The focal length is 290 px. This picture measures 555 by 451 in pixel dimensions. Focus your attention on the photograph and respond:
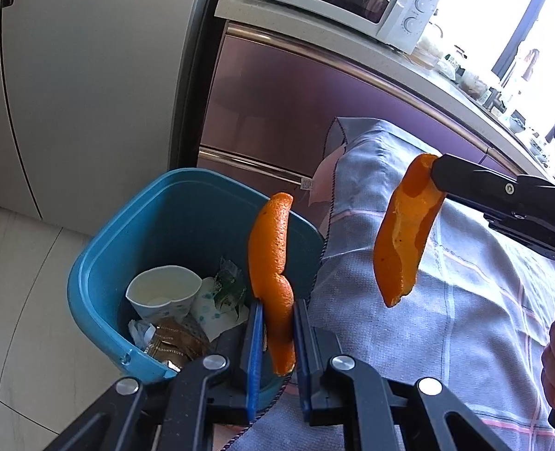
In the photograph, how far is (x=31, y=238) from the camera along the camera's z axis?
0.793 m

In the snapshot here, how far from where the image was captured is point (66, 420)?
49.5 centimetres

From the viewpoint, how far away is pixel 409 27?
590 mm

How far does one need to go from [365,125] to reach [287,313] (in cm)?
40.7

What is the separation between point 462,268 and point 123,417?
0.303 meters

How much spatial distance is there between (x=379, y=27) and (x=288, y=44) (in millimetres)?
310

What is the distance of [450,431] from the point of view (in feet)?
0.167

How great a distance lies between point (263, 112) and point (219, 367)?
2.053 feet

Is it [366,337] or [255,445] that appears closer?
[255,445]

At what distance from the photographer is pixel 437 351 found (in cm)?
17.5

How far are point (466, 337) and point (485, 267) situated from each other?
12.1 cm

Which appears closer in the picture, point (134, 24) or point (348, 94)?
point (134, 24)

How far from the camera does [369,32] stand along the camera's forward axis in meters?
0.606

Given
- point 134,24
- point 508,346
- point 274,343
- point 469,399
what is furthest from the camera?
point 134,24

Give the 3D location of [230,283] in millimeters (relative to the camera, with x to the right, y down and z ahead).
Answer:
(-59, 73, 352)

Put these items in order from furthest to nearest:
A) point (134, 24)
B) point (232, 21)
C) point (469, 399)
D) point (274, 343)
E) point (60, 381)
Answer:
point (60, 381) → point (232, 21) → point (134, 24) → point (469, 399) → point (274, 343)

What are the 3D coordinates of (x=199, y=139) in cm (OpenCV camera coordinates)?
(-20.2, -22.5, 69.6)

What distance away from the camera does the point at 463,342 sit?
18.9 cm

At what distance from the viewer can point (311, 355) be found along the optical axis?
3.23 inches

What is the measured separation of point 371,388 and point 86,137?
2.448 ft

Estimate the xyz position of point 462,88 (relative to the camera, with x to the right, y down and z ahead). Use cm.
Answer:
(82.0, -61.7, 96.0)

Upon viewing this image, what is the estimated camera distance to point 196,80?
0.569m
